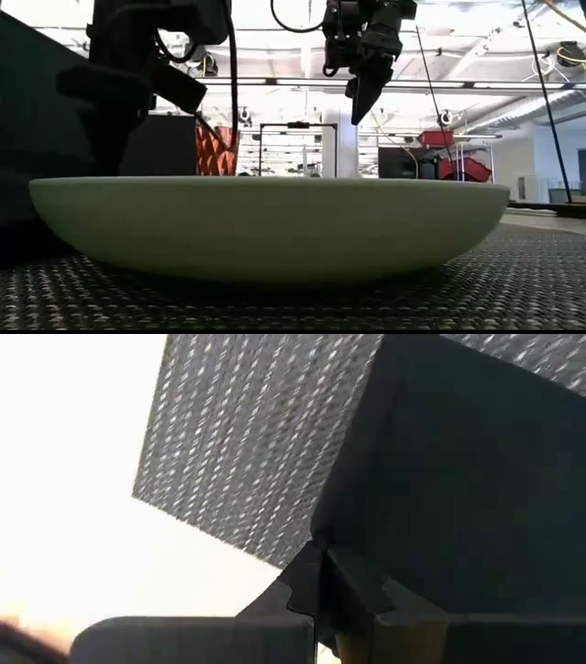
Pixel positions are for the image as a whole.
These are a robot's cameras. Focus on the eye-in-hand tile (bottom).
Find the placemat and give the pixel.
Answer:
[247, 443]

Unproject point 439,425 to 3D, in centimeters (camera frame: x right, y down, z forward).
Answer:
(5.4, -2.9, 11.1)

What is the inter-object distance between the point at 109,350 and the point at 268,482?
0.10m

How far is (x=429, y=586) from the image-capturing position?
5.26 inches

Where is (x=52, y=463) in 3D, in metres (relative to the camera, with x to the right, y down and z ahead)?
(-0.141, -0.022, 0.170)

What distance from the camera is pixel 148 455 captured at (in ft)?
0.50

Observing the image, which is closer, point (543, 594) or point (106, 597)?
point (543, 594)

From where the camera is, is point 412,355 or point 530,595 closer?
point 412,355

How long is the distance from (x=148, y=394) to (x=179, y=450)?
3.0cm

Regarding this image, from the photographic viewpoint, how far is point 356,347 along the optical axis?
4.59 inches

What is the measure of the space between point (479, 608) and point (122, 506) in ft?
0.64

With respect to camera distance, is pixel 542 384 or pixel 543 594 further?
pixel 543 594

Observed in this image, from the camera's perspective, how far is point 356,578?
0.07m

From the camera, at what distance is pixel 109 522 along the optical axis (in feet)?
0.59

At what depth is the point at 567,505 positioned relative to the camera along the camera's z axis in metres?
0.11

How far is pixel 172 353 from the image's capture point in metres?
0.13

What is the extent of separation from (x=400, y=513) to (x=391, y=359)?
0.06 meters

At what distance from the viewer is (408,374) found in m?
0.11
